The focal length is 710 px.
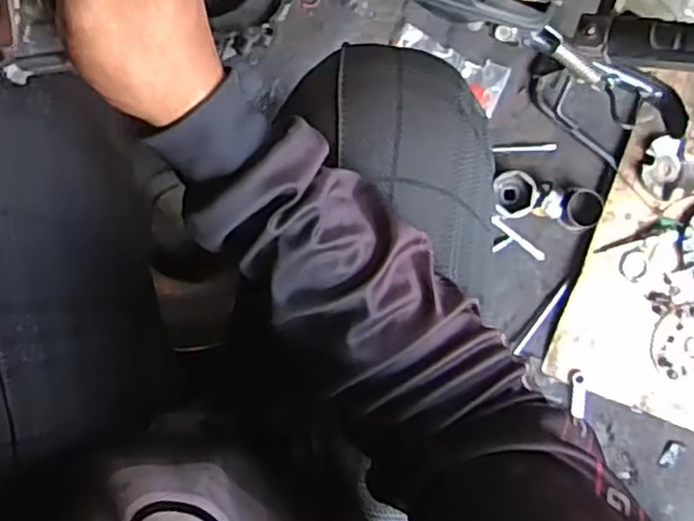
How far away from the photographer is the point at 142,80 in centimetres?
29.4

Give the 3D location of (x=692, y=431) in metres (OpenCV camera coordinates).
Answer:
(0.422, 0.208, 0.888)

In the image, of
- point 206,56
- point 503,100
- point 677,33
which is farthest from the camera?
point 503,100

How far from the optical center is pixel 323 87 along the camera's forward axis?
1.371ft

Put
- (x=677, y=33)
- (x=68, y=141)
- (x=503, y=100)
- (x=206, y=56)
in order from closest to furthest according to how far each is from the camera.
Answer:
(x=206, y=56) < (x=68, y=141) < (x=677, y=33) < (x=503, y=100)

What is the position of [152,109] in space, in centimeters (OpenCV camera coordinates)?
(-8.4, -6.5, 30.4)

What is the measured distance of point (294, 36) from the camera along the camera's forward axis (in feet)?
2.62

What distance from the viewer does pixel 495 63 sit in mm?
837

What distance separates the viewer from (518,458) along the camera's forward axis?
360 millimetres

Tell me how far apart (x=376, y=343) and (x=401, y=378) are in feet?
0.09

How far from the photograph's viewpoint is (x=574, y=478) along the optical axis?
361mm

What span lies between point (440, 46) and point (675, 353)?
466 millimetres

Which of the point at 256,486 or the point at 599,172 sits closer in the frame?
the point at 256,486

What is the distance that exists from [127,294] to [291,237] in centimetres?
18.5

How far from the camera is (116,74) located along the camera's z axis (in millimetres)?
289

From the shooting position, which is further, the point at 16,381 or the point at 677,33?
the point at 677,33

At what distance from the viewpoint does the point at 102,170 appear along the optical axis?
1.440 feet

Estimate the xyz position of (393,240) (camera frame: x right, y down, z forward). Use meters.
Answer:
(0.024, -0.011, 0.365)

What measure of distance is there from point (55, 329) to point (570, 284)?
61.7cm

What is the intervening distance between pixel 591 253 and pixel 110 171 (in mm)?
607

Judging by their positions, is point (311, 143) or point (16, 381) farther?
point (16, 381)

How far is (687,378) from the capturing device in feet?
2.87

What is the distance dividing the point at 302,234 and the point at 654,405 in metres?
0.69
